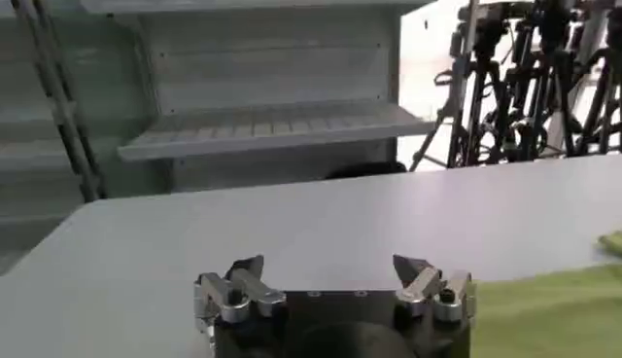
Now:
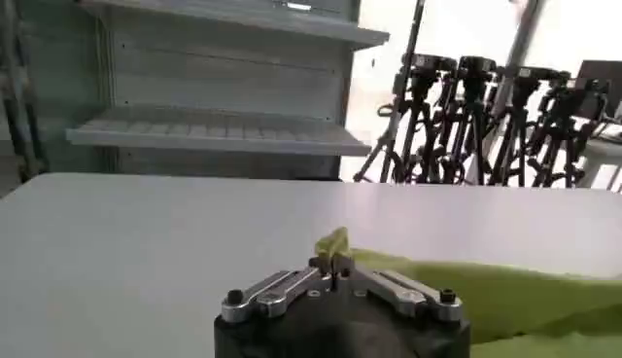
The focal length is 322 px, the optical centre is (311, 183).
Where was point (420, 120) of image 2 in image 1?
[488, 83]
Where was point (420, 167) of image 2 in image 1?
[492, 137]
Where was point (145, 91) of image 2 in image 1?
[188, 97]
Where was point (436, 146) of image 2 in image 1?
[511, 110]
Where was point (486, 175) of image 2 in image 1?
[575, 136]
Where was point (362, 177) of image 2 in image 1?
[423, 156]
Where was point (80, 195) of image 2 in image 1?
[120, 224]
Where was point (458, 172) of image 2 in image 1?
[539, 137]
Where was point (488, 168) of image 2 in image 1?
[577, 128]
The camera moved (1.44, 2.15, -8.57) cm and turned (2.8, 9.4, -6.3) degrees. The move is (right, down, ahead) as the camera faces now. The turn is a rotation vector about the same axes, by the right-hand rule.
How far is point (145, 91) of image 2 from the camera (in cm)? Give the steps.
Match in image 1: (188, 97)
Lens distortion: small
Corrected for the turn = (188, 97) rotated by (-2.8, -9.4, 6.3) degrees = (136, 91)
Disparity in x = 136 − 145 = -9 px, too small to triangulate
Estimated depth ≈ 118.8 cm
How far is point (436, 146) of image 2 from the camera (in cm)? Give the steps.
Match in image 1: (511, 110)
Lens distortion: small
Corrected for the turn = (511, 110) rotated by (-2.8, -9.4, 6.3) degrees = (448, 149)
Disparity in x = 448 − 436 = 12 px
Pixels from centre = 448 − 311 = 137 px
Depth = (focal length × move right − pixels from centre × move ahead) / disparity = (322 × 1.44 − 137 × (-8.57)) / 12 = (463.68 − (-1174.09)) / 12 = 1637.77 / 12 = 136.5 cm
